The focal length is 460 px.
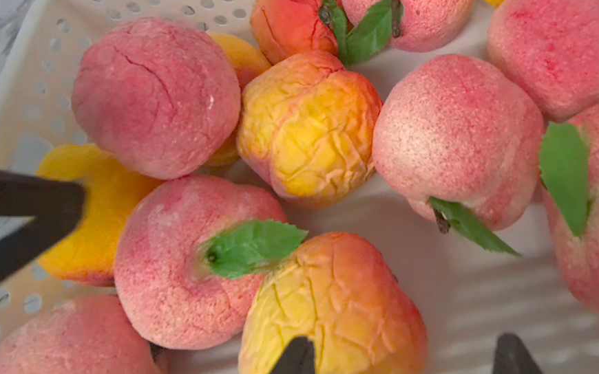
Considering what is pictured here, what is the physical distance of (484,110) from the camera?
0.541 feet

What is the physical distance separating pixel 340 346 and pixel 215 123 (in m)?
0.097

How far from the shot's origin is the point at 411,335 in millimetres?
174

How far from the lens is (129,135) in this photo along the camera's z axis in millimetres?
197

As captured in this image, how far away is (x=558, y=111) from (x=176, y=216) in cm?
16.7

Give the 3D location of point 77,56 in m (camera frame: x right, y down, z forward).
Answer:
(-0.136, -0.080, 0.322)

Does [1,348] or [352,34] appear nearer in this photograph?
[1,348]

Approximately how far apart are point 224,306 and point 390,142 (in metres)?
0.093

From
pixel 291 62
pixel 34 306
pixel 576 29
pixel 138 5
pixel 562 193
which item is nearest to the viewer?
pixel 562 193

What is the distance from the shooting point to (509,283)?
20.2 centimetres

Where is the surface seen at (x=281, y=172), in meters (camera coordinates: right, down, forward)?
(-0.006, -0.007, 0.213)

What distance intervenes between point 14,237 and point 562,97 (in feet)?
0.658

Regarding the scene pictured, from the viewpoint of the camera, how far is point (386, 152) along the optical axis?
0.183 metres

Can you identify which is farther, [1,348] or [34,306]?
[34,306]

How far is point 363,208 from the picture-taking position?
24.7 centimetres

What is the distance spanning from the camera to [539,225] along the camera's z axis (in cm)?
20.3

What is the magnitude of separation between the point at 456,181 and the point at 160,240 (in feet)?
0.389

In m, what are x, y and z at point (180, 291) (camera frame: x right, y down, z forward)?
(-0.043, 0.036, 0.206)

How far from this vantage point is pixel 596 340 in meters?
0.179

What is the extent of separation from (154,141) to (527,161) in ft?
0.481

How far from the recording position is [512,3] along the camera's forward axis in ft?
0.588

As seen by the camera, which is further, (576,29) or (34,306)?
(34,306)

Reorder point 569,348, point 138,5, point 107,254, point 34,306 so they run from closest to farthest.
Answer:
point 569,348 < point 107,254 < point 34,306 < point 138,5
